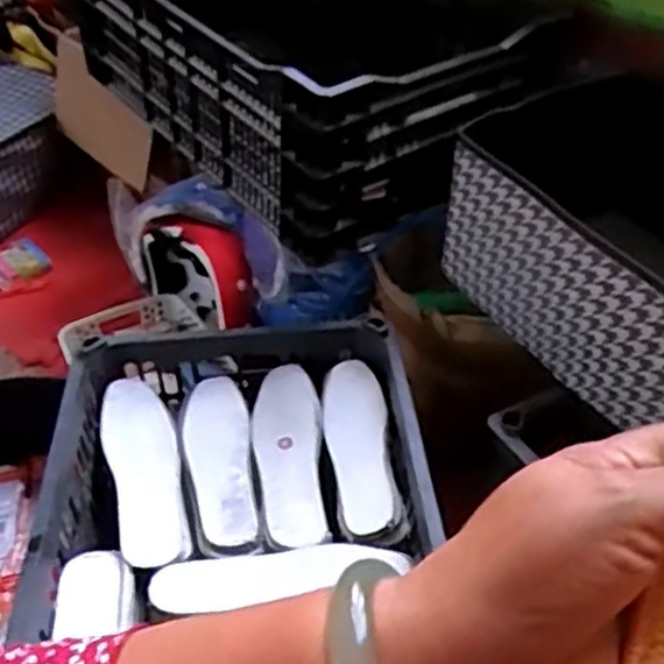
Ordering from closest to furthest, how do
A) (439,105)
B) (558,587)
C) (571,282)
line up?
1. (558,587)
2. (571,282)
3. (439,105)

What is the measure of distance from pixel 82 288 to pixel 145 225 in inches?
11.05

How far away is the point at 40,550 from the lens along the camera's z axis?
27.50 inches

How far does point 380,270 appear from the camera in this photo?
3.353ft

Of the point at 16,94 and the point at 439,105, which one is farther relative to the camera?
the point at 16,94

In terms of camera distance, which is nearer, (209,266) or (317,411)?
(317,411)

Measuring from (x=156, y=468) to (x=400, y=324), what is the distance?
1.221 feet

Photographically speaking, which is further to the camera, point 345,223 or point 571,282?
point 345,223

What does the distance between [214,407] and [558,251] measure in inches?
15.53

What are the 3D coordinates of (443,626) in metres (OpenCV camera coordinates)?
(0.031, 0.081, 0.225)

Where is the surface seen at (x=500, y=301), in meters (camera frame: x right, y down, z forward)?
(0.174, -0.032, 0.848)

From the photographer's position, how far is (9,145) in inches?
60.75

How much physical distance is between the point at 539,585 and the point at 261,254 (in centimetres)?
93.4

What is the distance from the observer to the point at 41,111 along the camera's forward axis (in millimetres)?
1712

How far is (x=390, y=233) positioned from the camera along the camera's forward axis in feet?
3.345

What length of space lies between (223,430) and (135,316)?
0.467 meters

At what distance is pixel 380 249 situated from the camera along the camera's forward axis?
101.6 centimetres

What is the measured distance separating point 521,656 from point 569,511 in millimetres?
41

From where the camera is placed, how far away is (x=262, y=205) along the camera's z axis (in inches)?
43.29

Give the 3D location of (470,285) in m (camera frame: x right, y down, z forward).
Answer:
(0.151, -0.050, 0.893)

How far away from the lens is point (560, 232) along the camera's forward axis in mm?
736

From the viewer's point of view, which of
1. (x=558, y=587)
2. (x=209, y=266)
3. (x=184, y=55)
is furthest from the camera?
(x=209, y=266)

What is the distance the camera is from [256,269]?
114.8 centimetres
